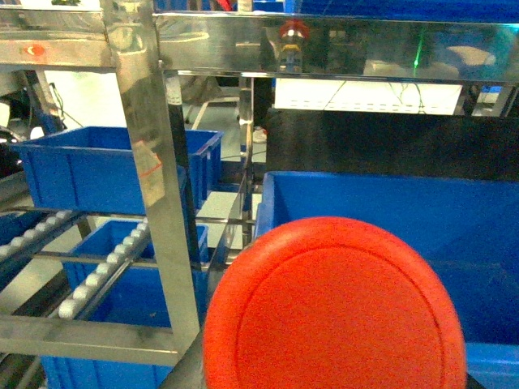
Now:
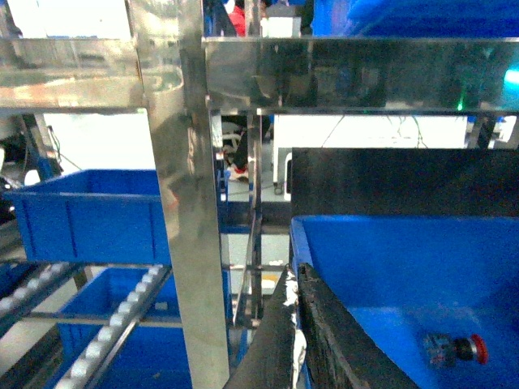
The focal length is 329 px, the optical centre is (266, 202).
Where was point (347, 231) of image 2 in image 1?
[314, 186]
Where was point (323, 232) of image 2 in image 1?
[293, 186]
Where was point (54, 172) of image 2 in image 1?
[57, 128]
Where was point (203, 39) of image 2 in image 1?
[154, 14]
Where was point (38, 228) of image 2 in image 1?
[43, 177]
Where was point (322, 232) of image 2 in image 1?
[292, 186]
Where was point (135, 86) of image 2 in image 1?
[104, 49]
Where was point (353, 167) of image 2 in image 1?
[322, 128]
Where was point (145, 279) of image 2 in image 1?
[140, 227]
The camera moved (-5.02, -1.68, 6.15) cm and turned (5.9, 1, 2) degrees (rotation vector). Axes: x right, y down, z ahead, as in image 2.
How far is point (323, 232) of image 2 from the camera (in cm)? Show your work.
Match in image 1: (293, 186)
Lens distortion: small
Without the rotation = (293, 186) rotated by (-5.9, -1, -2) degrees = (287, 219)
Disparity in x = 287 - 323 = -36 px
Pixels from centre = 287 - 266 = 21 px
Depth = (focal length * move right - pixels from centre * move ahead) / disparity = (329 * (-5.02) - 21 * 6.15) / (-36) = (-1651.58 - 129.15) / (-36) = -1780.73 / (-36) = 49.5 cm
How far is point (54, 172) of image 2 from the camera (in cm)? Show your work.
Match in image 1: (57, 128)
Lens distortion: small
Without the rotation = (57, 128) rotated by (-5.9, -1, -2) degrees = (51, 170)
Disparity in x = 51 - 54 = -3 px, too small to triangulate
Estimated depth: about 106.8 cm
